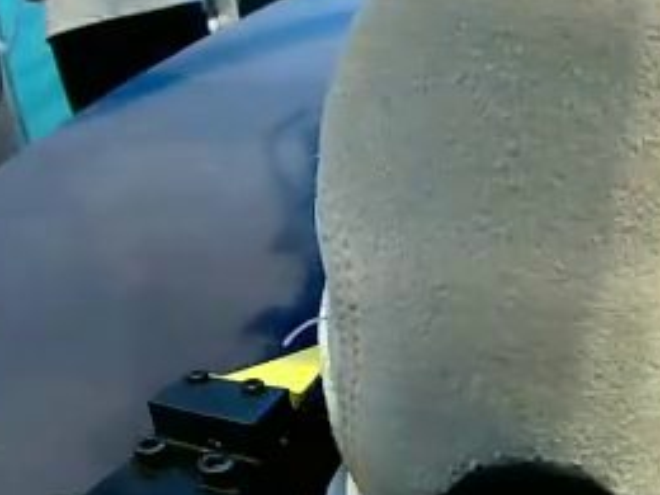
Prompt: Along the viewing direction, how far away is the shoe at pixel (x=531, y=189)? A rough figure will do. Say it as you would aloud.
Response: Five centimetres

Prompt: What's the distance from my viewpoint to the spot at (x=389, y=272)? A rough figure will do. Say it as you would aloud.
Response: Six centimetres

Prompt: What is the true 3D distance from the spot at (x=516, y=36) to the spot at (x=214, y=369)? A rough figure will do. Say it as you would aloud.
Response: Fifteen centimetres

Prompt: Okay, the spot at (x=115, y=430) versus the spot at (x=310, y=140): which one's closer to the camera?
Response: The spot at (x=115, y=430)

